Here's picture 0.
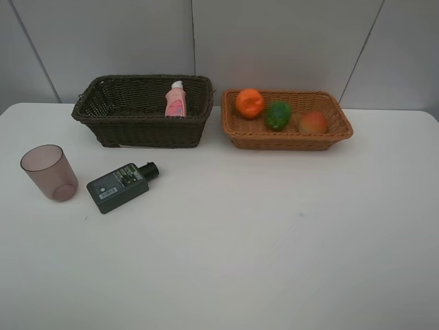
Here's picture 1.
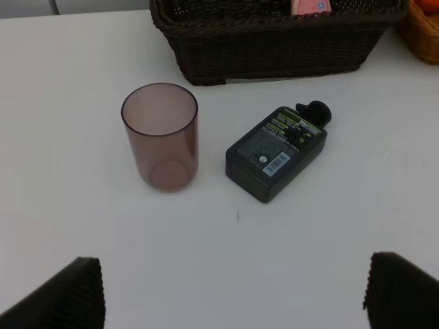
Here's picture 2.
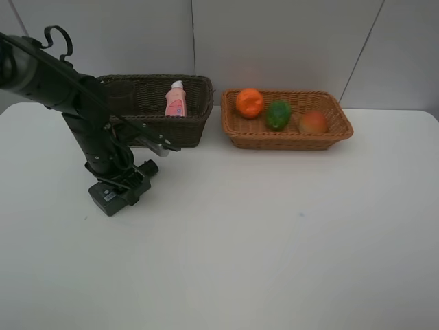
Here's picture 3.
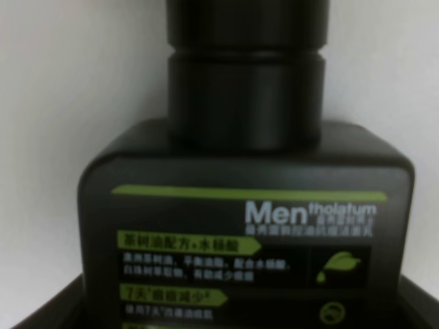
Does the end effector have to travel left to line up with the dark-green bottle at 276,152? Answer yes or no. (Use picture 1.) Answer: no
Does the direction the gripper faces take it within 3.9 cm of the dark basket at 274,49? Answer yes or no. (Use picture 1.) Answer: no
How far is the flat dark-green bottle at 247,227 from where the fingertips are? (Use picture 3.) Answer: roughly 6 cm
